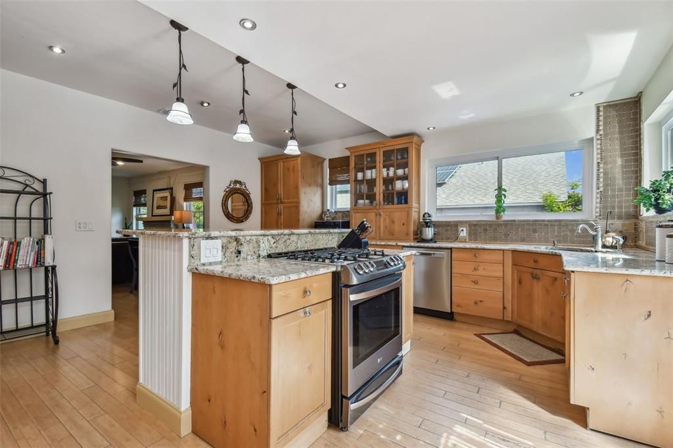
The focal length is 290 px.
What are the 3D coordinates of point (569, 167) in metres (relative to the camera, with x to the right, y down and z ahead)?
(2.73, -0.66, 3.42)

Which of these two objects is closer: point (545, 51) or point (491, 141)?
point (545, 51)

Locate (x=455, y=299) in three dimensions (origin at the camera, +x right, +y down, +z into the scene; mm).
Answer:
(1381, 883, 3396)

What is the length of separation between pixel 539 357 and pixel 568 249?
3.59 ft

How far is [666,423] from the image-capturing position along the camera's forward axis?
4.78 feet

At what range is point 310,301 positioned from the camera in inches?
57.2

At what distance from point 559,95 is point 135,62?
4073 mm

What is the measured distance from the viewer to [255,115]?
13.0 feet

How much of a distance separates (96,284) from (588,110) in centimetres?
587

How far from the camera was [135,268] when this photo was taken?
4.99 m

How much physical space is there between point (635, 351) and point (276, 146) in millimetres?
5384

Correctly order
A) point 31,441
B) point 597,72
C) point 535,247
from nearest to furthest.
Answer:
1. point 31,441
2. point 597,72
3. point 535,247

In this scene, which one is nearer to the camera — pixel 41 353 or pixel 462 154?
pixel 41 353

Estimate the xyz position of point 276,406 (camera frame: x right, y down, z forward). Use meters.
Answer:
(-0.26, 0.80, 1.27)

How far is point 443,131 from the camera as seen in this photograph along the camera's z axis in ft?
13.5

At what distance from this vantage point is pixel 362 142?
4.89 meters

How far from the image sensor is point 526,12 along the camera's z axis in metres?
1.75

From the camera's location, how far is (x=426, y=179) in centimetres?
429

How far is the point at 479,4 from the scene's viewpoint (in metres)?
1.70

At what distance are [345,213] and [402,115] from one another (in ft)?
6.77

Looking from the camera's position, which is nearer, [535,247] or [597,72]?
[597,72]

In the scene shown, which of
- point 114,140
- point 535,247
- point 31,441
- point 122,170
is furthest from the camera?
point 122,170

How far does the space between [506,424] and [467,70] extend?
2555 mm
